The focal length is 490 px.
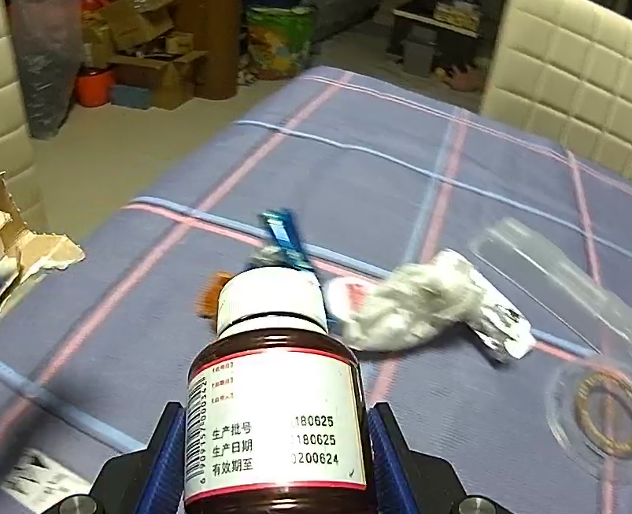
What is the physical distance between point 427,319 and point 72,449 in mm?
199

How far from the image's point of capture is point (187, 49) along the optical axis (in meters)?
2.15

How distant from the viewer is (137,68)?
212.4 cm

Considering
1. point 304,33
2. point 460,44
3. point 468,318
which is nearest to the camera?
point 468,318

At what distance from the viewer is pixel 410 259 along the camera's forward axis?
0.34 metres

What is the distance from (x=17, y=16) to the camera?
168.4cm

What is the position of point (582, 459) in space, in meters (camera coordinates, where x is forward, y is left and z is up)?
(0.229, -0.155, -0.110)

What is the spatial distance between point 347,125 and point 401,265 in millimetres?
215

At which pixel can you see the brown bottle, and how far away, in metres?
(279, 428), 0.091 metres

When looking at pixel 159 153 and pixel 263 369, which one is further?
pixel 159 153

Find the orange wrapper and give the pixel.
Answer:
[207,296]

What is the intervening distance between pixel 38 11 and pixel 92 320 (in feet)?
6.92

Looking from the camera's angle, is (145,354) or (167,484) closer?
(167,484)

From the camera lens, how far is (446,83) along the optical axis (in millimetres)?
3084

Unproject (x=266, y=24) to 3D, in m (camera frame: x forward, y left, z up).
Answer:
(2.434, 0.248, 1.281)

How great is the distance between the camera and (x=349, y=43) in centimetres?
346.9

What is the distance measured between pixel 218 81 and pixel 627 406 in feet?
7.78

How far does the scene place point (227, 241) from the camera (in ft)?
1.06

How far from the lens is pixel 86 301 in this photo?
0.867 ft

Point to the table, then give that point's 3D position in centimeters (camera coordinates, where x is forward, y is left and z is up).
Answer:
(475,176), at (45.1, -15.5, 8.0)
